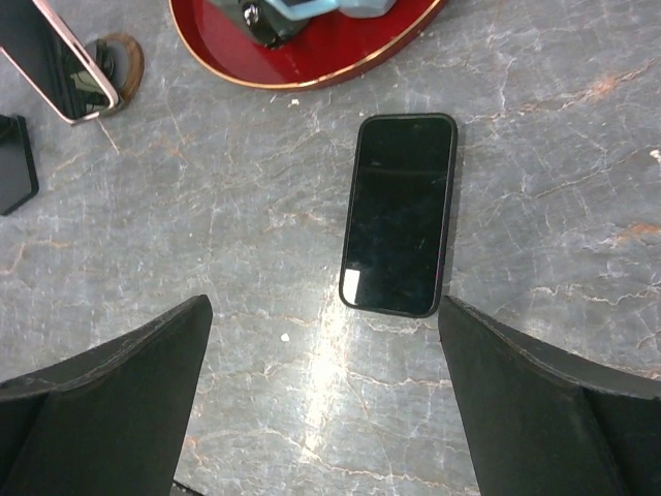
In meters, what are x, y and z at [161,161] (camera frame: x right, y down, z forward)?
(-0.168, -0.088, 0.404)

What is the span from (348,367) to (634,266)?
0.666 feet

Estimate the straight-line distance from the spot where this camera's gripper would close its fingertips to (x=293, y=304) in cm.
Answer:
18.8

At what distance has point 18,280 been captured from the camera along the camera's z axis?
0.467 metres

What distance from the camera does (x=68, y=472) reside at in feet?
0.225

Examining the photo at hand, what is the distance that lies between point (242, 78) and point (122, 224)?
0.634ft

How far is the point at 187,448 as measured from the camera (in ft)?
1.167

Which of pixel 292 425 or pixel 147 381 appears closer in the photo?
pixel 147 381

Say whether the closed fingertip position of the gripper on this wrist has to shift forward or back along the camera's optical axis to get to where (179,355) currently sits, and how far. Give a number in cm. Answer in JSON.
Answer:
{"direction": "back", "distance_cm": 3.1}

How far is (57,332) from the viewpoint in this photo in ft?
1.421

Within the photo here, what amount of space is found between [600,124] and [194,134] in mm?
337

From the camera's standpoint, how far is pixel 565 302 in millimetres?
262

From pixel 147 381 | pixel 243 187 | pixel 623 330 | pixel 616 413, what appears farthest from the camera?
pixel 243 187

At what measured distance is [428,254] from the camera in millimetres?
287

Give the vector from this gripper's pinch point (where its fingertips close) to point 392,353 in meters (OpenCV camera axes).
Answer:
(0.050, 0.057, 0.150)

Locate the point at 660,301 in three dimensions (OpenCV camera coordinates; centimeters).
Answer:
(20.2, 3.2, 24.3)

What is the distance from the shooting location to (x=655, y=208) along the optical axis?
0.250 metres

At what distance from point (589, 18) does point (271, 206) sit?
0.888ft

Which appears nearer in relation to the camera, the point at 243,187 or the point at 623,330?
the point at 623,330

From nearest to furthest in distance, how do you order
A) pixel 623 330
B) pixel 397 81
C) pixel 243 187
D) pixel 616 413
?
1. pixel 616 413
2. pixel 623 330
3. pixel 397 81
4. pixel 243 187

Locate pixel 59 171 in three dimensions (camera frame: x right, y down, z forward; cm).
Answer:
(-31.0, -9.0, 46.1)

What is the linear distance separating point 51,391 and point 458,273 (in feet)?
0.857

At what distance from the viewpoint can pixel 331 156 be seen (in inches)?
13.22

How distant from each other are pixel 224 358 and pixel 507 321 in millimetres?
231

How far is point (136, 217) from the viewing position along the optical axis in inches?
16.08

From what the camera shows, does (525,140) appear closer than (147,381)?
No

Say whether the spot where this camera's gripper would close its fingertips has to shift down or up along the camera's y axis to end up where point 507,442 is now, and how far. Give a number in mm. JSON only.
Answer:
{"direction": "down", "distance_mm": 25}
